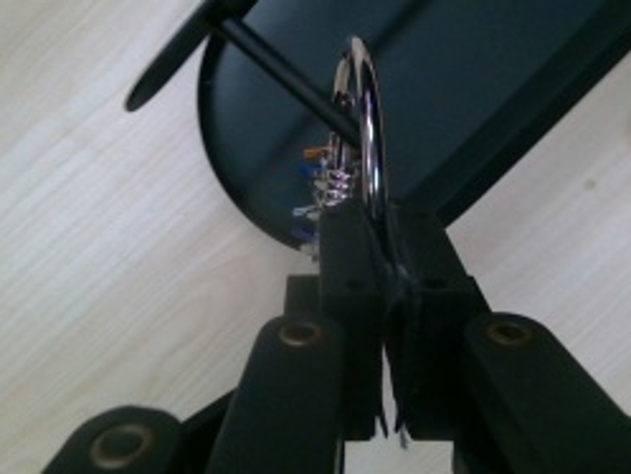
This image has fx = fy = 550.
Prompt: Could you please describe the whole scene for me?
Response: A black two-fingered gripper reaches in from the bottom of the view, closed on a shiny metal ring with small colourful pieces beside it. A thin black bar passes by the ring, above a large dark object with a rounded end. Everything is seen against a pale surface with a wood-like grain.

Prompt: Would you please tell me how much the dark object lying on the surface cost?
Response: I can't tell its price from the photo.

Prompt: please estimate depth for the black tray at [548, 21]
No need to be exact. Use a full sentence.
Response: The image puts the black tray at [548, 21] at a depth of 283 mm.

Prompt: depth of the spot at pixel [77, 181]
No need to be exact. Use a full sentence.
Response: The spot at pixel [77, 181] sits 285 mm from the camera.

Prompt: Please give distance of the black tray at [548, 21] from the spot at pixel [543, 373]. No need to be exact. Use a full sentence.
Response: A straight line from the black tray at [548, 21] to the spot at pixel [543, 373] would be 272 mm long.

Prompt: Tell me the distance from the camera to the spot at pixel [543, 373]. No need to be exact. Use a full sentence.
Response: The z-distance from the camera to the spot at pixel [543, 373] is 64 mm.

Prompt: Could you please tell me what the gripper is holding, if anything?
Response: A shiny metal ring.

